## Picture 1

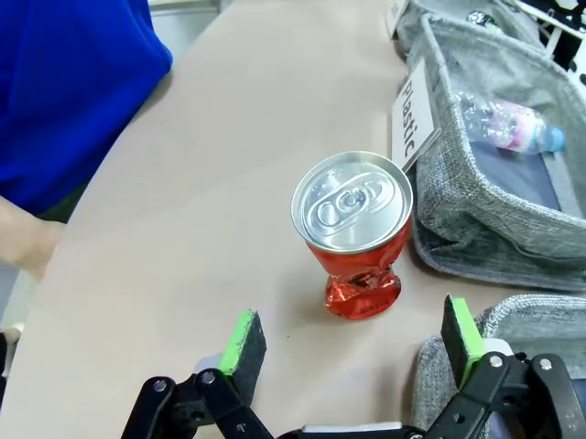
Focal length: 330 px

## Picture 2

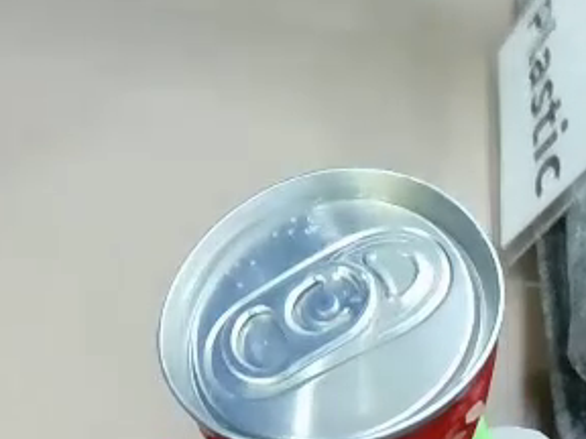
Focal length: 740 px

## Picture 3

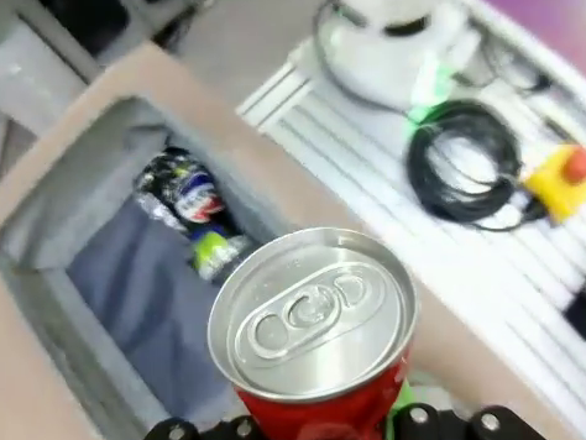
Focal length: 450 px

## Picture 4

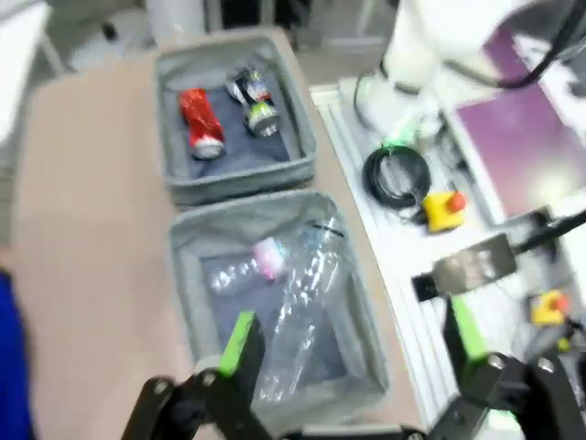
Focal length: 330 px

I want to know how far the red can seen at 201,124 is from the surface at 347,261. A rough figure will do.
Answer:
30 centimeters
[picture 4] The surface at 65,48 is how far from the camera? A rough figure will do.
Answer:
176 centimeters
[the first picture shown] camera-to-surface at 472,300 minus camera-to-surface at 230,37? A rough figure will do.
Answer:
-23 centimeters
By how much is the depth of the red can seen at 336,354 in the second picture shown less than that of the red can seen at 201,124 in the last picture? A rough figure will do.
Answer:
39 centimeters
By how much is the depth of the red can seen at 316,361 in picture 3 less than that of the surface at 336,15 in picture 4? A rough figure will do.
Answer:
163 centimeters
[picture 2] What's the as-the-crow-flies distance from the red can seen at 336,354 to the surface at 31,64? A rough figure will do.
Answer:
28 centimeters
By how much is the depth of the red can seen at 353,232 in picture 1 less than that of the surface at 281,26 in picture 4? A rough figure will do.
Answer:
160 centimeters
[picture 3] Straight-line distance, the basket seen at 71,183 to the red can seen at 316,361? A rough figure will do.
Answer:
39 centimeters
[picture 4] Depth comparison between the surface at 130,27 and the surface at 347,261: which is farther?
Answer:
The surface at 130,27
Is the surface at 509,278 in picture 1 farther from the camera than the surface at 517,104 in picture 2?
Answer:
No
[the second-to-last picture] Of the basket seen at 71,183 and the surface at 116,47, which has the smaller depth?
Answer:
The basket seen at 71,183
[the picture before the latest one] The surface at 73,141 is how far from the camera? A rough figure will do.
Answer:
38 centimeters
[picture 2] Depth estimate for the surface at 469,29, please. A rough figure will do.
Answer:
36 centimeters
